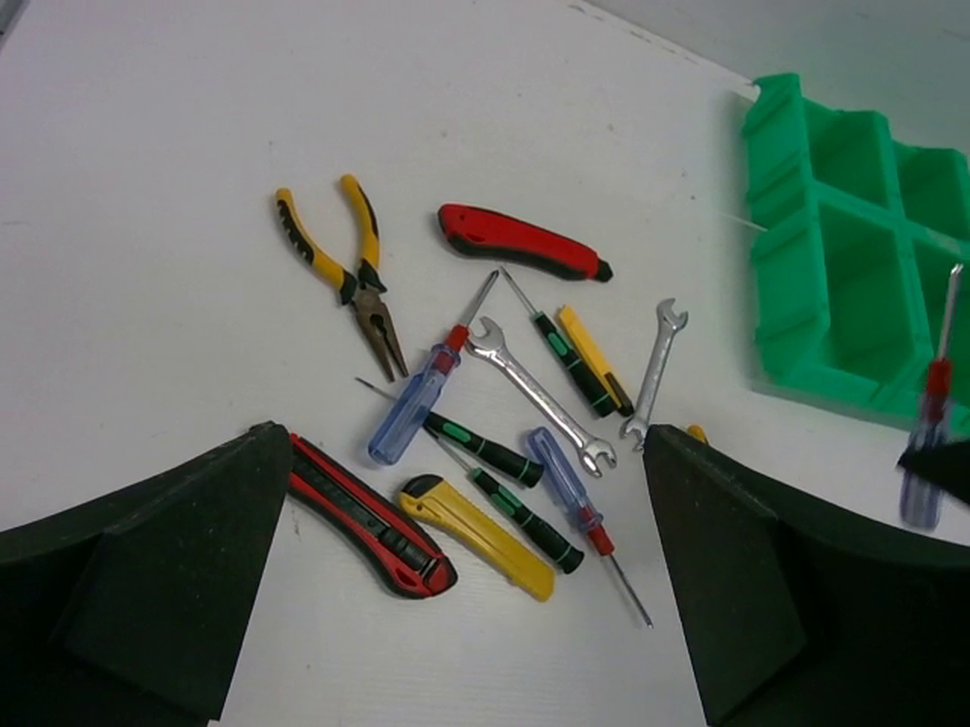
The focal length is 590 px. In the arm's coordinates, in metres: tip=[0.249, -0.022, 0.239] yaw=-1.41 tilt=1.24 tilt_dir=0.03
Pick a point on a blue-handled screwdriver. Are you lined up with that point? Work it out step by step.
Blue-handled screwdriver: pixel (396, 432)
Where the gripper would land if it went straight down: (345, 518)
Gap right in the image ≈ 0.028 m
Gap up in the image ≈ 0.055 m
Image right, in the arm's axes = (cos(yaw), sin(yaw)) = (cos(-1.41), sin(-1.41)) = (0.160, -0.987)
Image up, in the arm's axes = (-sin(yaw), cos(yaw)) = (0.987, 0.160)
Move = gap right · image right + gap up · image up = 0.028 · (0.160, -0.987) + 0.055 · (0.987, 0.160) = (0.059, -0.019) m
New position = tip + move = (0.249, -0.022) + (0.059, -0.019) = (0.308, -0.041) m
Distance to move = √(0.059² + (-0.019)²) = 0.062 m
Lined up (within 0.02 m)? 0.062 ≥ 0.02, so no
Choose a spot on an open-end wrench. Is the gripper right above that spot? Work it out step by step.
Open-end wrench: pixel (487, 347)
Where the gripper would land if it went straight down: (345, 518)
Gap right in the image ≈ 0.098 m
Gap up in the image ≈ 0.130 m
Image right, in the arm's axes = (cos(yaw), sin(yaw)) = (cos(-1.41), sin(-1.41)) = (0.160, -0.987)
Image up, in the arm's axes = (-sin(yaw), cos(yaw)) = (0.987, 0.160)
Move = gap right · image right + gap up · image up = 0.098 · (0.160, -0.987) + 0.130 · (0.987, 0.160) = (0.144, -0.076) m
New position = tip + move = (0.249, -0.022) + (0.144, -0.076) = (0.393, -0.098) m
Distance to move = √(0.144² + (-0.076)²) = 0.163 m
Lined up (within 0.02 m)? 0.163 ≥ 0.02, so no
